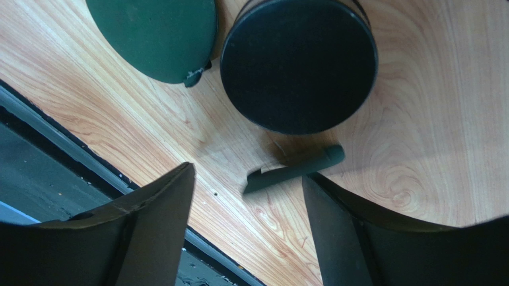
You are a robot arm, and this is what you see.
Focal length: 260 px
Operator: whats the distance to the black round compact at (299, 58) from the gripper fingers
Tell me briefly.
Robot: The fingertips are 4 inches from the black round compact at (299, 58).
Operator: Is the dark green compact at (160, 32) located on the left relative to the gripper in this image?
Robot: yes
